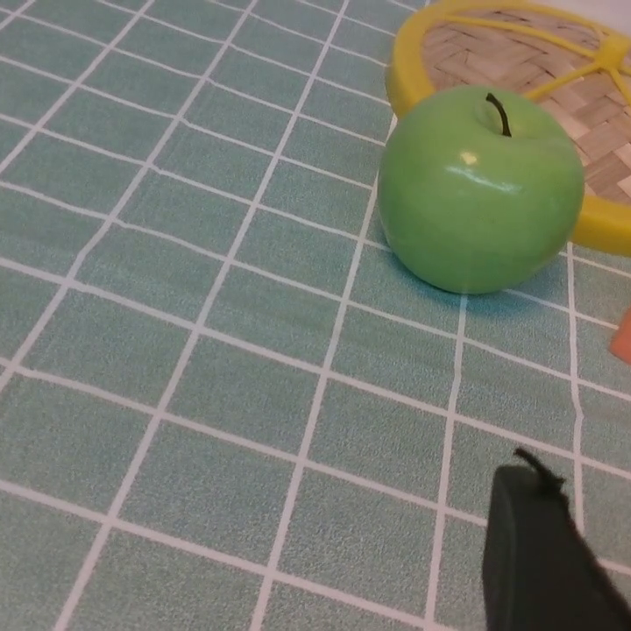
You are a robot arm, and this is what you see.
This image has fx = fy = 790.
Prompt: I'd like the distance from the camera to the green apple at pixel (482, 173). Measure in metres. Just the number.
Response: 0.283

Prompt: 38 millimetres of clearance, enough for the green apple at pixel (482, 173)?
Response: no

